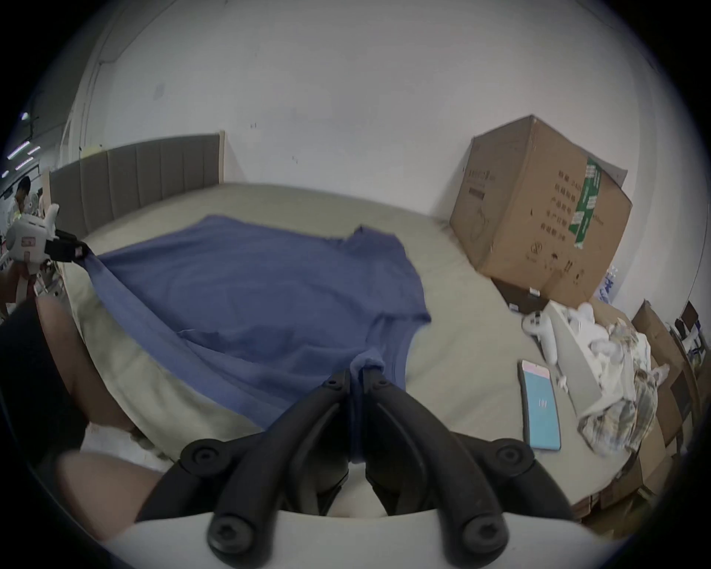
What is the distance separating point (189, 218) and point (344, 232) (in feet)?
1.763

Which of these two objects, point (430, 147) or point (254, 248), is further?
point (430, 147)

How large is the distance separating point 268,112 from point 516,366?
5.156 ft

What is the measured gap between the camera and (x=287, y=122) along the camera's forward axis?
3.110 ft

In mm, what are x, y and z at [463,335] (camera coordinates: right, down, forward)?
(181, 85, 315)

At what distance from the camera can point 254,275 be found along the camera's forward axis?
0.317 metres

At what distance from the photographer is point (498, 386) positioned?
0.234 meters

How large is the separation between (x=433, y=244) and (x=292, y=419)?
2.246 ft

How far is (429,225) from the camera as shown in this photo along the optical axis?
0.881 m

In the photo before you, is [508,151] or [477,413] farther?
[508,151]

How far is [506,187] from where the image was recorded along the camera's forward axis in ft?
1.497

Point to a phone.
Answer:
(538, 404)

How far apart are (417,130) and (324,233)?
2.663ft

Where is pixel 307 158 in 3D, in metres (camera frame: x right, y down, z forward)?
(-0.276, -0.723, 1.049)

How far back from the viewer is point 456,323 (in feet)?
1.111

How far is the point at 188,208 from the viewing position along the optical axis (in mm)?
630

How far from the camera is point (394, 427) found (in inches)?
2.43

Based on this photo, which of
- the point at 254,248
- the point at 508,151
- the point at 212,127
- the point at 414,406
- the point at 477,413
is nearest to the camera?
the point at 414,406
